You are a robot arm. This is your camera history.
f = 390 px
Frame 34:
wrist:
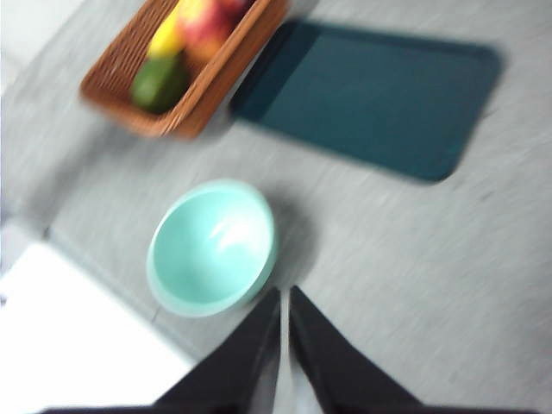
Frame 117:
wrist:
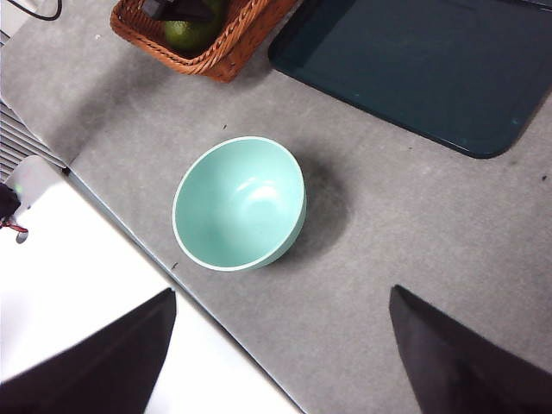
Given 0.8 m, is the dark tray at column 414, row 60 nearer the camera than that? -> Yes
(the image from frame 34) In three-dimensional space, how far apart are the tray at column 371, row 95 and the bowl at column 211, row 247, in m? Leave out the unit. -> 0.231
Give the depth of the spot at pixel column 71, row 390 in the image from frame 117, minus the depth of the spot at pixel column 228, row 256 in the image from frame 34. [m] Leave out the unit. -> -0.322
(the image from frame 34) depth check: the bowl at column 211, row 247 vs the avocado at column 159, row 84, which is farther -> avocado
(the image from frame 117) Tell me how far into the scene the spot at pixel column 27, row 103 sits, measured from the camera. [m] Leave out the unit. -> 0.572
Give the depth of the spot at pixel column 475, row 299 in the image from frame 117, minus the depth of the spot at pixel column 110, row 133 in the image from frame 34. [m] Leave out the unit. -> -0.254
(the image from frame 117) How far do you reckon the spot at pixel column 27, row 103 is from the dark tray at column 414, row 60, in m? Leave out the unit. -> 0.539
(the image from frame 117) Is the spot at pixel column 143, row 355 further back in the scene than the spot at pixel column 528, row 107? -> No
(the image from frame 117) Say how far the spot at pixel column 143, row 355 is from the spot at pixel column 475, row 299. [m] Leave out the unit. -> 0.260
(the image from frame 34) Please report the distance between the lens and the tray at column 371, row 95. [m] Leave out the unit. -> 0.411
